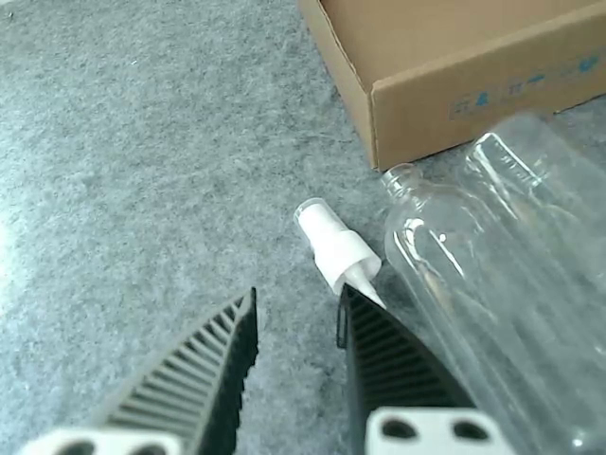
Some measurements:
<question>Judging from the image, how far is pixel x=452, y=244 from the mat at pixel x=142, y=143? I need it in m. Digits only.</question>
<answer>0.196</answer>
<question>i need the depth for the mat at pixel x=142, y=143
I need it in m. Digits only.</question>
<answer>0.268</answer>
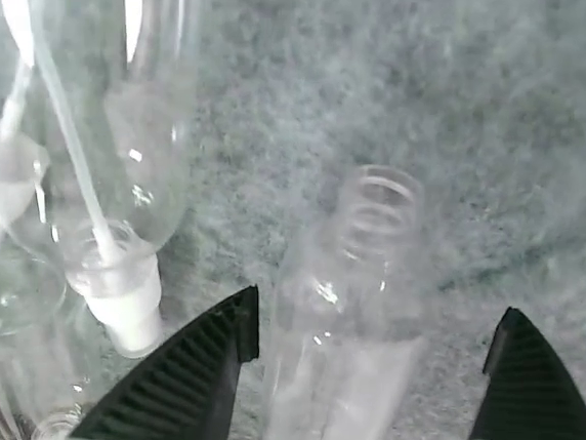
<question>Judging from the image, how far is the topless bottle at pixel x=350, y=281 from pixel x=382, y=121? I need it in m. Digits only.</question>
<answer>0.049</answer>
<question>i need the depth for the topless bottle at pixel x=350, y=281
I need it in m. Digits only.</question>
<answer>0.137</answer>
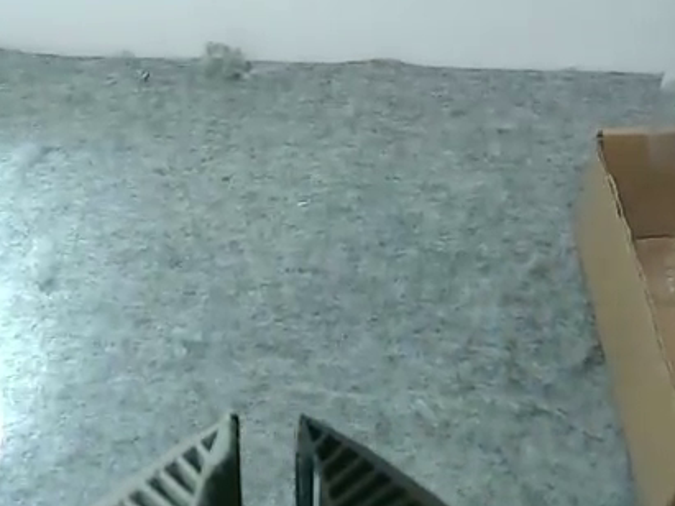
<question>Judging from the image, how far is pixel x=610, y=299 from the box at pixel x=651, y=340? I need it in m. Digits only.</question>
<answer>0.048</answer>
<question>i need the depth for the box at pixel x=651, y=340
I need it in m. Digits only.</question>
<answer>0.224</answer>
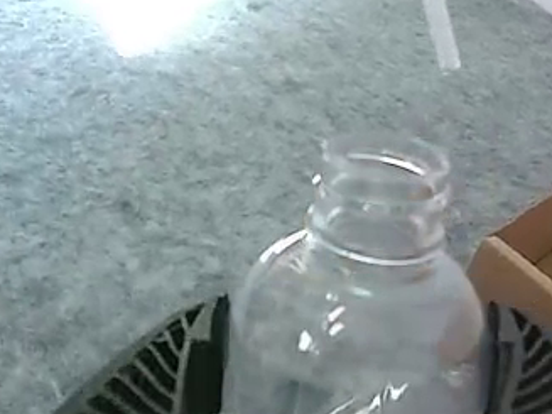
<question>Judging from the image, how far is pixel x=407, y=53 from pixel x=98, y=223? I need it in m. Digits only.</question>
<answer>0.240</answer>
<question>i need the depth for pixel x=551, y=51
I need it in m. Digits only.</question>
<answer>0.512</answer>
